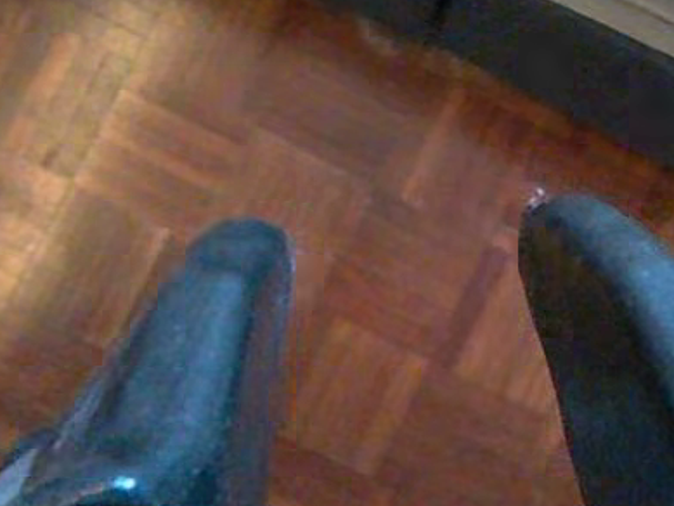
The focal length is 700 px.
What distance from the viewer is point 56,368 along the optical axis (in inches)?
26.87

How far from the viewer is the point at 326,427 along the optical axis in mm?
694

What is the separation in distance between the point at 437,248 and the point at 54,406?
38.9cm

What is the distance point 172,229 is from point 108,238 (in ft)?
0.194

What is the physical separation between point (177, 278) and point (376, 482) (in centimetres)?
66.9

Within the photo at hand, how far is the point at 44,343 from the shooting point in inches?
26.78

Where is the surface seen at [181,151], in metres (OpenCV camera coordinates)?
(-0.147, -0.097, 0.675)

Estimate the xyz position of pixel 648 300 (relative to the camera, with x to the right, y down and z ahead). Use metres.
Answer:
(0.030, 0.005, 0.065)

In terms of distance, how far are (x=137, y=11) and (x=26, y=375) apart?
1.164 feet

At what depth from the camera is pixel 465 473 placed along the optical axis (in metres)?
0.702

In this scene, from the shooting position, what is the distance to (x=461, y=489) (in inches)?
27.70

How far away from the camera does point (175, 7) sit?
66.5 cm

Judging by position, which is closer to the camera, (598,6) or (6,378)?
(598,6)

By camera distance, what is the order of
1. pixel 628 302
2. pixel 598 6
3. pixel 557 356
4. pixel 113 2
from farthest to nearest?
pixel 113 2
pixel 598 6
pixel 557 356
pixel 628 302

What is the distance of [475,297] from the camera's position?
2.242 feet

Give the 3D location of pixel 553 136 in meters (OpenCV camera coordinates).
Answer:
(0.214, -0.115, 0.665)

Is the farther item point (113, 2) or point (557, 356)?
point (113, 2)

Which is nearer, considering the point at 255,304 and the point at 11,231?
the point at 255,304

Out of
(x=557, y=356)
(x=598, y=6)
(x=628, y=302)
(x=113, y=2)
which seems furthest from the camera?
(x=113, y=2)

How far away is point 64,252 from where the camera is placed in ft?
2.220

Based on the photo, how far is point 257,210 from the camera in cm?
67.6

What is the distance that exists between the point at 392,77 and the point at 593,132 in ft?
0.677

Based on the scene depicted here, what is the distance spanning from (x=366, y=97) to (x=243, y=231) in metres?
0.608
